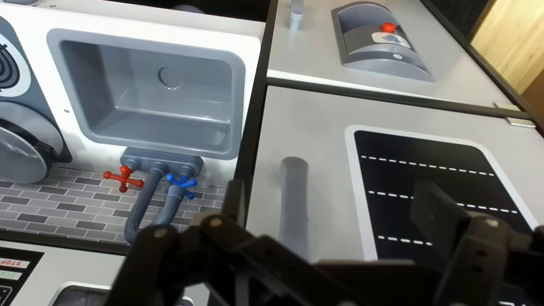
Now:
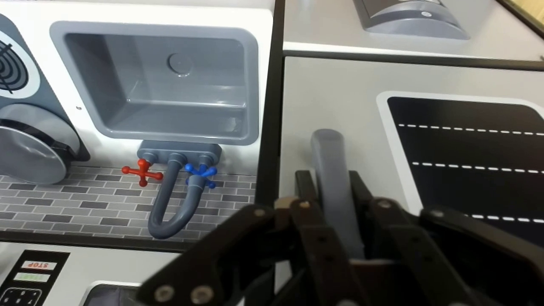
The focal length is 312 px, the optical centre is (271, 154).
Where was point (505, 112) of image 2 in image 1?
[455, 151]
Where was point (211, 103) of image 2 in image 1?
[197, 117]
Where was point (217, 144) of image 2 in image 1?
[199, 156]
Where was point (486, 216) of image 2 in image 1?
[425, 243]
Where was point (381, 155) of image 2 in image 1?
[343, 181]
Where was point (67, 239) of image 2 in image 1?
[42, 239]
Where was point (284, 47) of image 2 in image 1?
[268, 75]
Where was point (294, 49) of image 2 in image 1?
[277, 77]
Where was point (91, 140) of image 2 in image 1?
[75, 143]
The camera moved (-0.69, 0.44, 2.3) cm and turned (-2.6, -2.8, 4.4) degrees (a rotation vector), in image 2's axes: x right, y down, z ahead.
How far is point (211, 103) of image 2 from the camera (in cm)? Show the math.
In image 1: (197, 117)
Lens distortion: small
Corrected for the turn = (197, 117) rotated by (2.6, 2.8, -4.4) degrees = (209, 108)
Parallax in y = 108 - 103 = 5 px, too small to triangulate
Depth ~ 52.3 cm
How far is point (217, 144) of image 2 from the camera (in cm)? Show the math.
In image 1: (199, 156)
Lens distortion: small
Corrected for the turn = (199, 156) rotated by (2.6, 2.8, -4.4) degrees = (215, 147)
Parallax in y = 147 - 144 = 3 px, too small to triangulate
Depth ~ 49.8 cm
